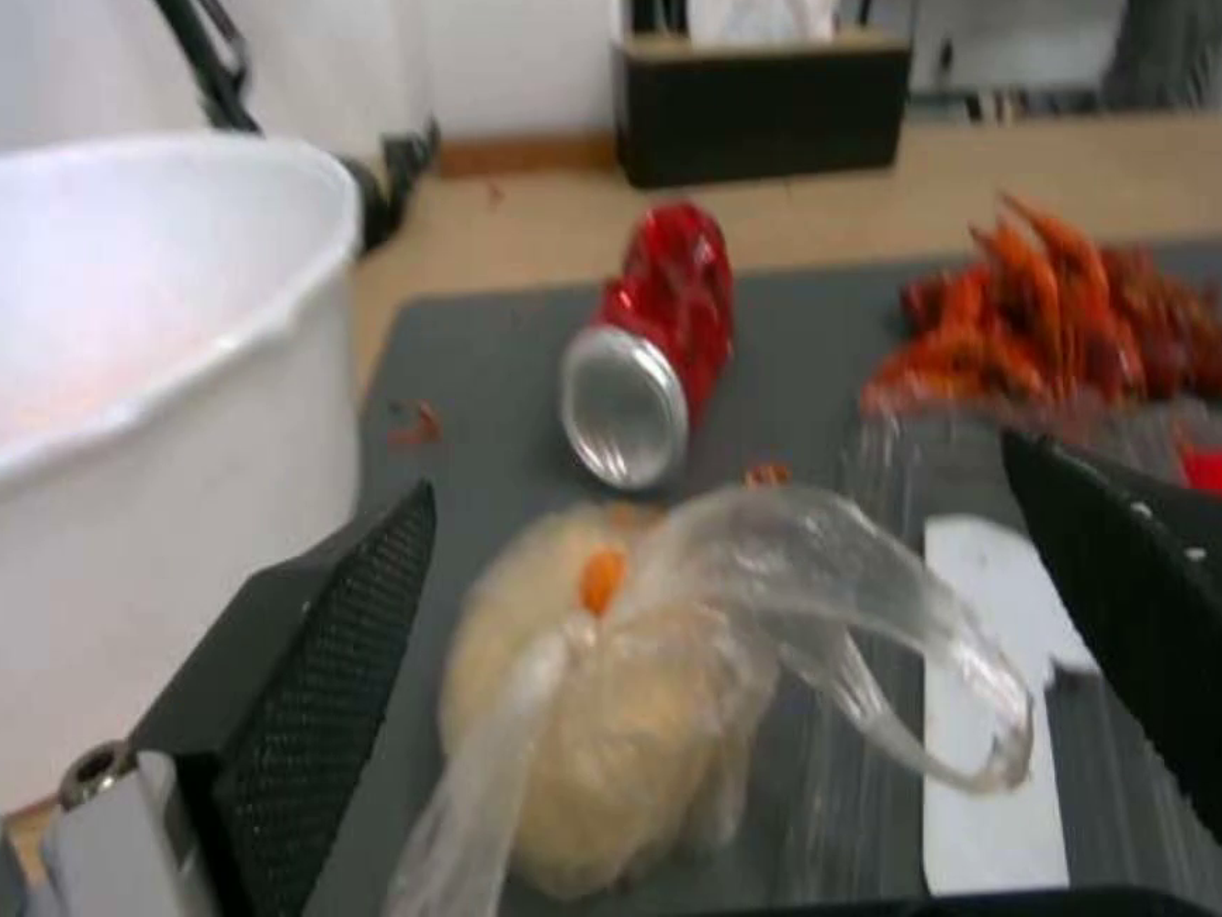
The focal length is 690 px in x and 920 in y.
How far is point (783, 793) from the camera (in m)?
0.192
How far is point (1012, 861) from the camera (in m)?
0.176
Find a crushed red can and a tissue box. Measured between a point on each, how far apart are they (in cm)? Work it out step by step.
Crushed red can: at (641, 372), depth ~ 25.5 cm
Tissue box: at (786, 109), depth ~ 53.7 cm
Gap across the image ~ 20.0 cm
Depth gap = 53.7 - 25.5 = 28.2 cm
Distance = sqrt(gap across the image**2 + depth gap**2) = sqrt(20.0**2 + 28.2**2) = 34.6 cm
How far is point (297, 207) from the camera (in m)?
0.287
